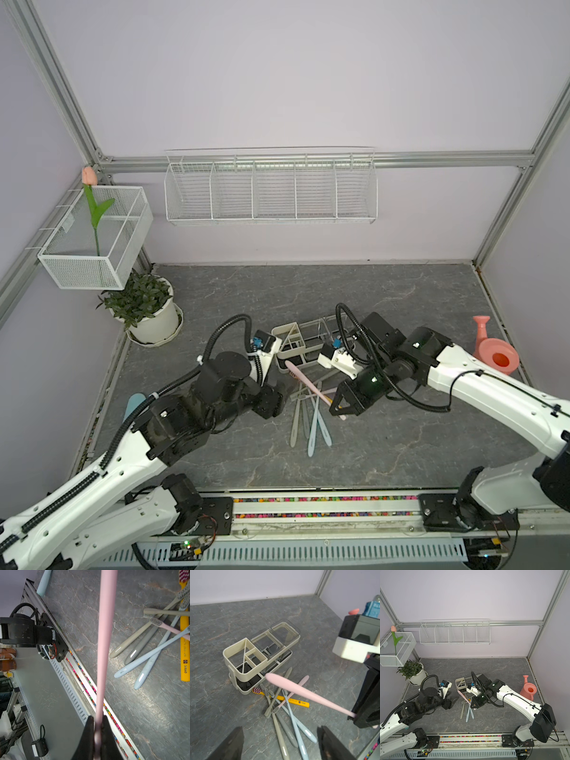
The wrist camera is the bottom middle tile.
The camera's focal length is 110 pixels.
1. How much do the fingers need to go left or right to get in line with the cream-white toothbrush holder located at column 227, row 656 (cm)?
Left: 12.1cm.
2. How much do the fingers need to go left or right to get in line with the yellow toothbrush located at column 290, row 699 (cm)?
Right: 3.6cm.
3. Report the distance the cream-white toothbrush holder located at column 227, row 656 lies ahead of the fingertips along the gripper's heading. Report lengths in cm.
19.1cm.
